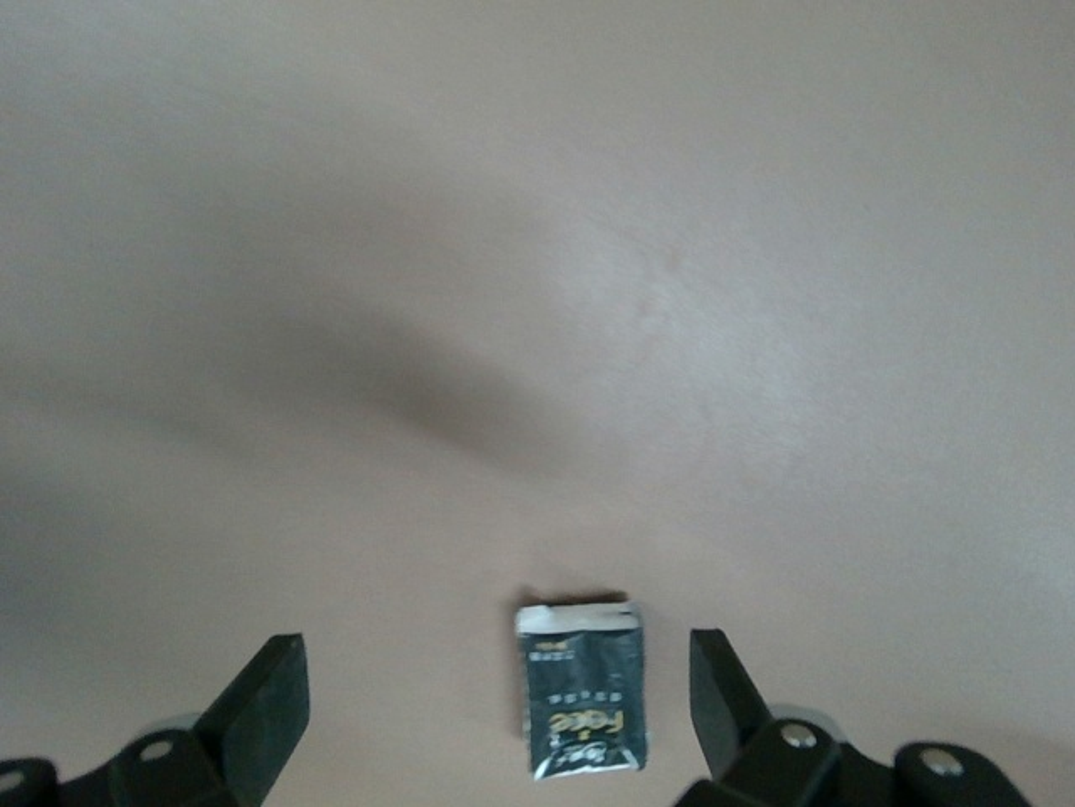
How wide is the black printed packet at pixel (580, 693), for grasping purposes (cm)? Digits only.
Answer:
5.0
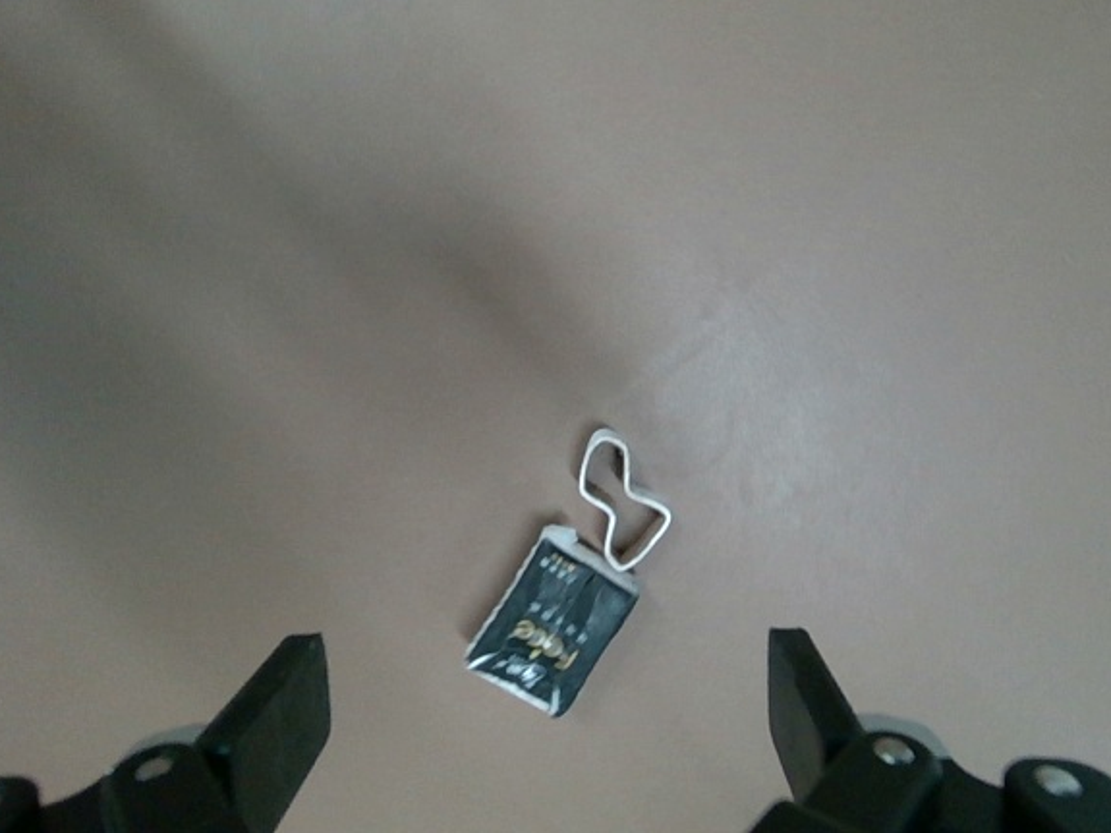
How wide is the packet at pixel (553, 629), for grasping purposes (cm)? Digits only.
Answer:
5.2
